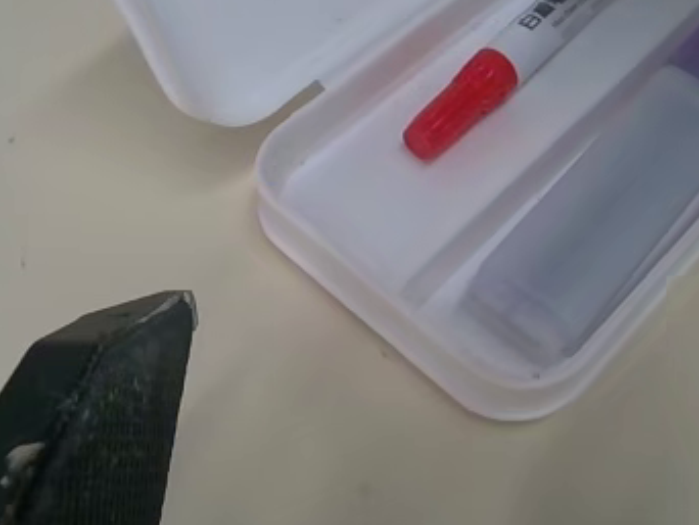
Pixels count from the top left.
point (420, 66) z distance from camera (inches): 8.2
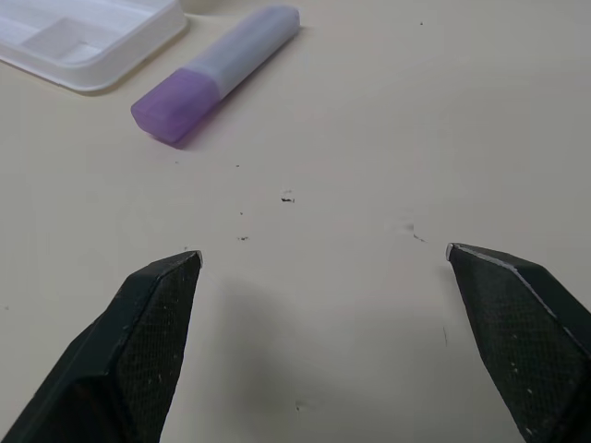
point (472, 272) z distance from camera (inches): 3.6
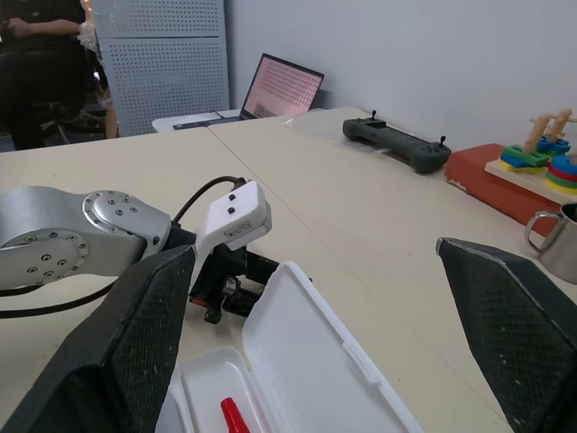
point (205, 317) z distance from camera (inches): 11.9
